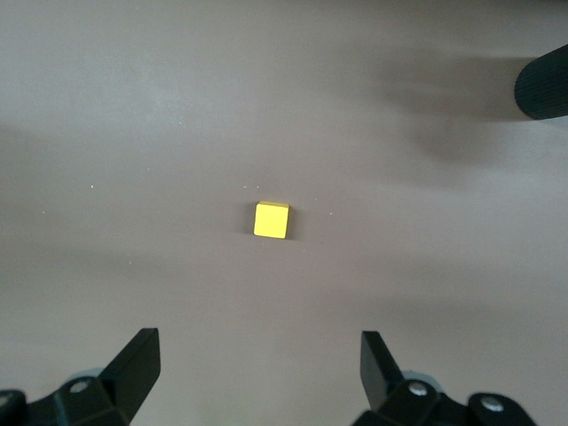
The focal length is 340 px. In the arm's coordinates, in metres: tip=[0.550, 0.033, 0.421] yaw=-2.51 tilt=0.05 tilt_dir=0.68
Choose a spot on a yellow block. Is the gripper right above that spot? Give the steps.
Yellow block: at (271, 221)
Spot straight below the gripper: (290, 219)
Error right in the image ~ -0.028 m
Error up in the image ~ 0.004 m
Image right, in the arm's axes = (cos(yaw), sin(yaw)) = (cos(-2.51), sin(-2.51)) = (-0.807, -0.590)
Image up, in the arm's axes = (-sin(yaw), cos(yaw)) = (0.590, -0.807)
Move = error right * image right + error up * image up = -0.028 * (-0.807, -0.590) + 0.004 * (0.590, -0.807) = (0.025, 0.013) m
Goal = tip + move = (0.550, 0.033) + (0.025, 0.013) = (0.575, 0.046) m
Length of the move = sqrt(0.025**2 + 0.013**2) = 0.028 m
Lined up (within 0.02 m)? 0.028 >= 0.02, so no
